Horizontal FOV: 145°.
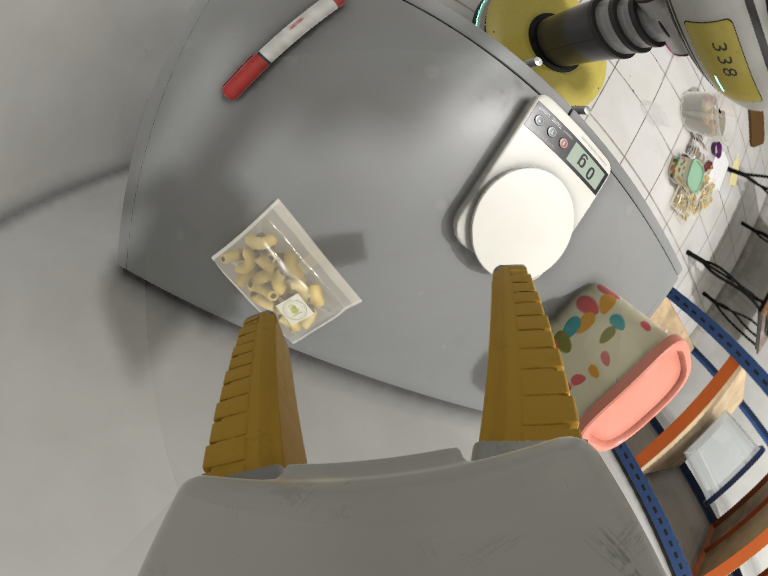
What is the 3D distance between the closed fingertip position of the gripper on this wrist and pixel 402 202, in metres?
0.16

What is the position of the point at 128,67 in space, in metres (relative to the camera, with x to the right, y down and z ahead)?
(-0.471, -0.406, 0.308)

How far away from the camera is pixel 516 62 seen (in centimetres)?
22.2

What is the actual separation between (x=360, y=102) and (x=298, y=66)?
68 mm

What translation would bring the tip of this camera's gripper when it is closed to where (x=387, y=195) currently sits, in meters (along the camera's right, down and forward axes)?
(0.003, -0.102, 0.117)

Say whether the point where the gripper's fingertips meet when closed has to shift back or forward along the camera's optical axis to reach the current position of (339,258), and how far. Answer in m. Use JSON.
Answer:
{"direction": "forward", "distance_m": 0.146}

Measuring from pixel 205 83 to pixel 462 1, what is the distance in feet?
3.46

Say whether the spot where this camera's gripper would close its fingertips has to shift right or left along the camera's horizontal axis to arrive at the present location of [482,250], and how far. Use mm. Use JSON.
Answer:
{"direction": "right", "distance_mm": 95}

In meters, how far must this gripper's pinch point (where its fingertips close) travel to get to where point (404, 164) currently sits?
0.17

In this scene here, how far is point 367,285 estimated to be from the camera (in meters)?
0.33

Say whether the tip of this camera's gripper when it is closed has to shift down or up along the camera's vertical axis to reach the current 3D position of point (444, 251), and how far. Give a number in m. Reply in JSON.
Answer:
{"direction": "up", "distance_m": 0.052}

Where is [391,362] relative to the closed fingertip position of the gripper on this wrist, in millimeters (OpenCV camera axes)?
(9, 85, 224)

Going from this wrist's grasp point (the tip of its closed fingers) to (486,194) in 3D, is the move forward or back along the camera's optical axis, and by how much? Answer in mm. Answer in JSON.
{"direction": "forward", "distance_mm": 89}

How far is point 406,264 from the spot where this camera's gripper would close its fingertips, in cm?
16.1

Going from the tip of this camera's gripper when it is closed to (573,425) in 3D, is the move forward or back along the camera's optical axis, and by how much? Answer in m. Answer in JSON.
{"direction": "back", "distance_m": 0.114}

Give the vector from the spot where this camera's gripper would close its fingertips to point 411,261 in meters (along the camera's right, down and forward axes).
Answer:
(0.028, -0.041, 0.154)

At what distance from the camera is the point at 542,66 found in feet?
2.05

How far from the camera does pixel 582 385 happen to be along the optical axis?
280mm

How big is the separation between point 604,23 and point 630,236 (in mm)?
495

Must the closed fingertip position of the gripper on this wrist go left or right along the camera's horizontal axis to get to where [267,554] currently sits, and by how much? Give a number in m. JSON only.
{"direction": "left", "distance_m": 0.018}
